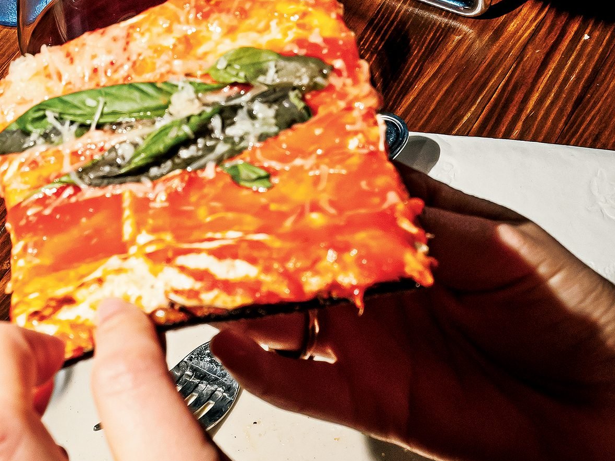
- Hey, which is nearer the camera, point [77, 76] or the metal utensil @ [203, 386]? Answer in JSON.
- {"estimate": "point [77, 76]"}
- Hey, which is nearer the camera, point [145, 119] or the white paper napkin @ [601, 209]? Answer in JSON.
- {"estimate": "point [145, 119]"}
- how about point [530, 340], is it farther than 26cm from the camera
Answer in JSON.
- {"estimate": true}
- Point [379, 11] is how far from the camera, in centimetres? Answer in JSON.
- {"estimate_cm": 70.8}
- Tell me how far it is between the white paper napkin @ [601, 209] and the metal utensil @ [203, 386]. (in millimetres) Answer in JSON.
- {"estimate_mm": 184}
